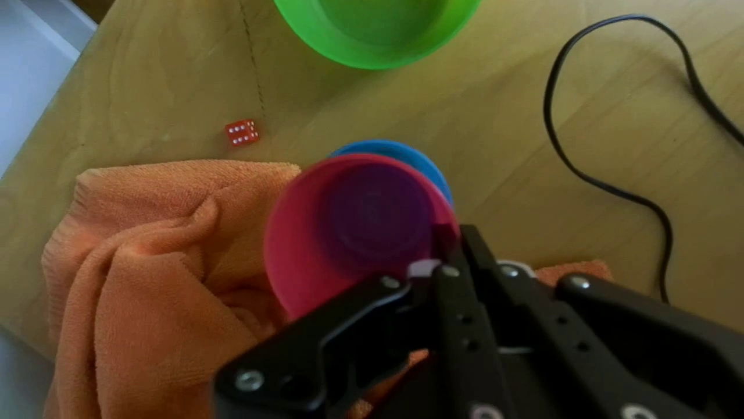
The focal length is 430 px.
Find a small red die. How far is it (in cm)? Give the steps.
Position in the image: (242, 132)
Endpoints: (228, 137), (257, 128)
Span in pixels = √((257 − 228)² + (137 − 128)²) = 30 px
Real span ≈ 1.9 cm
Distance = focal length × real span ÷ span in pixels = 430 × 1.9 ÷ 30 = 27.2 cm
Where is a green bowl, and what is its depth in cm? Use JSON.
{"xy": [378, 29], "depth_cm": 26.6}
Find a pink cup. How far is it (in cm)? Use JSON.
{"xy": [314, 239], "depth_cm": 19.5}
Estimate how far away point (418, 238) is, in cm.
20.9
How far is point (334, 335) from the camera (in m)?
0.097
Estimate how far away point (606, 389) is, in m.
0.073
